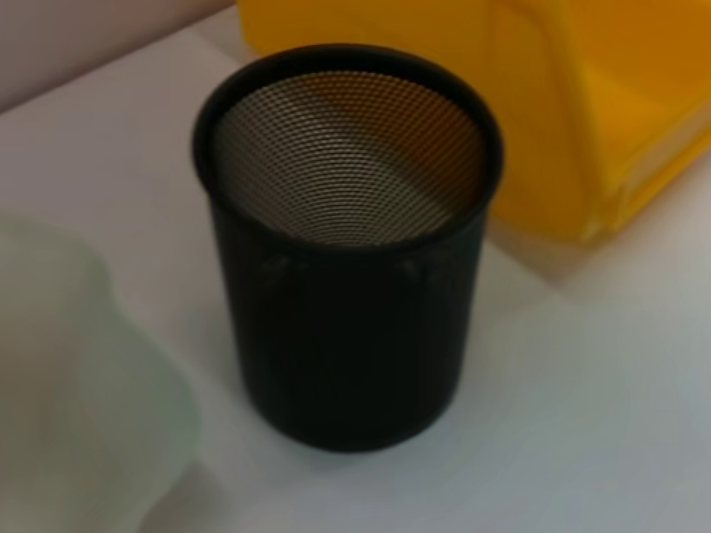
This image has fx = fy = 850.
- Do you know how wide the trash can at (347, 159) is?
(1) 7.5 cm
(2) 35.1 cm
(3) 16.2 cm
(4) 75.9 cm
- (1) 7.5 cm
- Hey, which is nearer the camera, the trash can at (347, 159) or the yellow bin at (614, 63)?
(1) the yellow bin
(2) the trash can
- (2) the trash can
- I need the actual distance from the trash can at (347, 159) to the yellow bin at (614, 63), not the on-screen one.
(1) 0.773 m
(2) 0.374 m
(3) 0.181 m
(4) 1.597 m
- (3) 0.181 m
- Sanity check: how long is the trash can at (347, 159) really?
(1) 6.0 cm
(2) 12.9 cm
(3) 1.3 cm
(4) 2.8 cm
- (2) 12.9 cm
